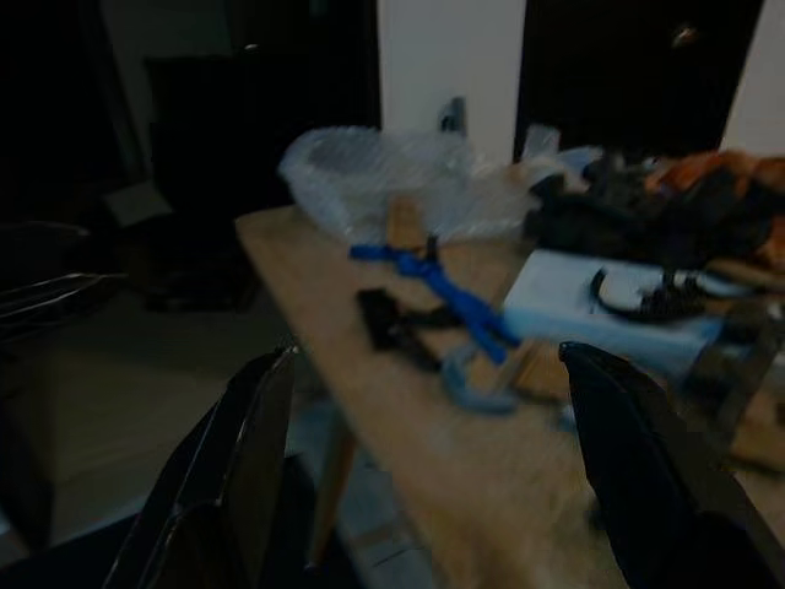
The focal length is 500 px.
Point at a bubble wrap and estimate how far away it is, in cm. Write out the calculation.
Pixel: (345, 172)
Edge pixels: (288, 185), (510, 185)
Span in pixels = 510 - 288 = 222 px
Physical span ≈ 25.1 cm
Depth = focal length × physical span / span in pixels = 500 × 25.1 / 222 = 56.5 cm
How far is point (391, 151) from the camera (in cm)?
53.8
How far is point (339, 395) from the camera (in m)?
0.331
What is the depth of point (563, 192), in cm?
46.3
